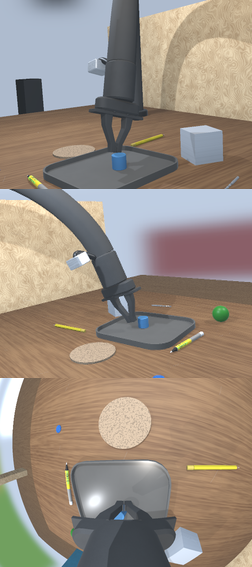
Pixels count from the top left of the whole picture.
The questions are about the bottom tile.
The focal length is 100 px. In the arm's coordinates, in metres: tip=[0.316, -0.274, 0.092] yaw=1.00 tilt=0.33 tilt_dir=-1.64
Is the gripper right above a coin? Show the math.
Coin: pixel (58, 429)
Going straight down, the gripper lands at: (127, 498)
Error right in the picture ~ -0.177 m
Error up in the picture ~ 0.146 m
Picture right, in the arm's axes = (cos(yaw), sin(yaw)) = (cos(1.00), sin(1.00)) = (0.540, 0.841)
Picture up, in the arm's axes = (-sin(yaw), cos(yaw)) = (-0.841, 0.540)
Move = error right * picture right + error up * picture up = -0.177 * (0.540, 0.841) + 0.146 * (-0.841, 0.540) = (-0.218, -0.070) m
New position = tip + move = (0.316, -0.274) + (-0.218, -0.070) = (0.098, -0.344) m
Distance to move = sqrt((-0.218)**2 + (-0.070)**2) = 0.229 m
Lined up (within 0.02 m)? 0.229 >= 0.02, so no
